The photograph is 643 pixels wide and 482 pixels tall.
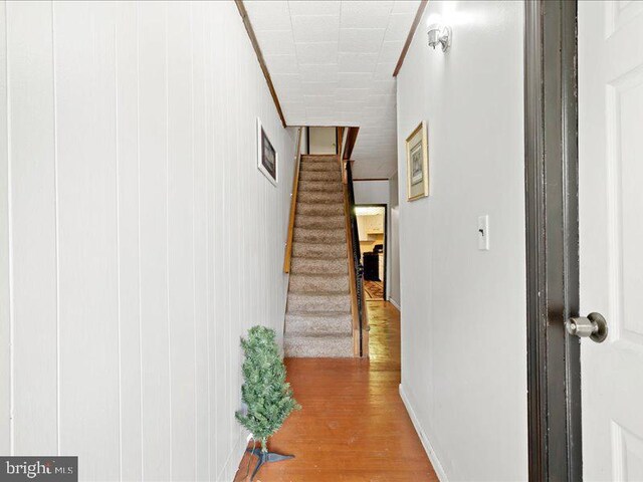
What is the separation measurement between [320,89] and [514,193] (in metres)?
2.36

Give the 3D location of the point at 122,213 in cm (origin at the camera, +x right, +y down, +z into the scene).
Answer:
(-49, -7, 88)

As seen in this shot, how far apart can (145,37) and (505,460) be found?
1714 mm

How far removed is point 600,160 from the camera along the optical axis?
91cm

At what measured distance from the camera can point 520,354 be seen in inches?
44.1

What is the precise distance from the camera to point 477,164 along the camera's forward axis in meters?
1.40

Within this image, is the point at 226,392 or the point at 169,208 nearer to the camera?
the point at 169,208

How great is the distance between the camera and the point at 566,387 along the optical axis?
3.31ft

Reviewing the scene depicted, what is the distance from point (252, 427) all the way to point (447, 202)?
150cm

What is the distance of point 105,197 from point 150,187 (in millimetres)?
217

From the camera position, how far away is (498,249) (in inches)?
49.1

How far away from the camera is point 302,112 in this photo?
12.2 ft

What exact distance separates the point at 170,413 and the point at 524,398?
1.10 m

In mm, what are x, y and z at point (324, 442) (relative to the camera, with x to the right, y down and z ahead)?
(15, 1190, 2137)

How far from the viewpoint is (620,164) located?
85 centimetres

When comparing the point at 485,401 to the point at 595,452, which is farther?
the point at 485,401

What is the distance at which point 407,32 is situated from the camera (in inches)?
89.4

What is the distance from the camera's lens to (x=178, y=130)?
1224 mm

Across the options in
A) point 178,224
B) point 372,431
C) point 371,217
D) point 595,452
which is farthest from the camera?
point 371,217

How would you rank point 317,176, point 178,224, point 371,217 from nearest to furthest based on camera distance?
point 178,224 < point 317,176 < point 371,217

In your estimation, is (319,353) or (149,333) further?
(319,353)

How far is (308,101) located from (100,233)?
2.93m

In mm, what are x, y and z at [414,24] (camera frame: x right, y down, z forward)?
(563, -1311, 2189)
